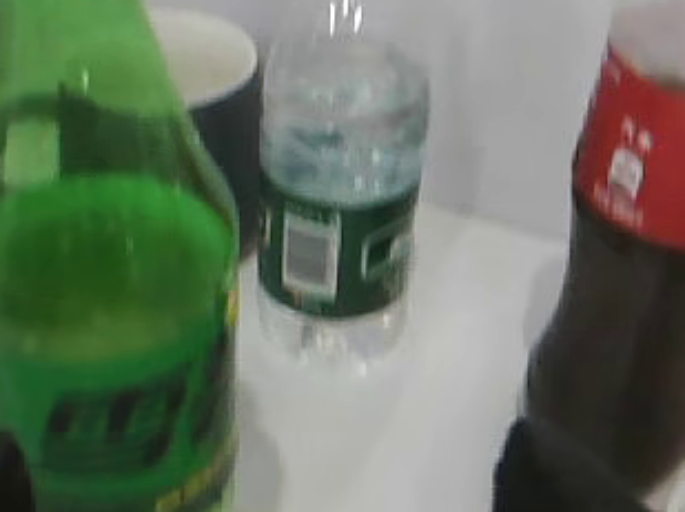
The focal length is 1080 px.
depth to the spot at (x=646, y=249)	323 millimetres
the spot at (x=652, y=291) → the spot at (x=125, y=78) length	193 millimetres
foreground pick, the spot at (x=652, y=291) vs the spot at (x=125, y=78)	the spot at (x=125, y=78)
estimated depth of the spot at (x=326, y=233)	397 millimetres
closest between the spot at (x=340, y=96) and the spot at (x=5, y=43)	the spot at (x=5, y=43)
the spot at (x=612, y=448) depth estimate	364 millimetres
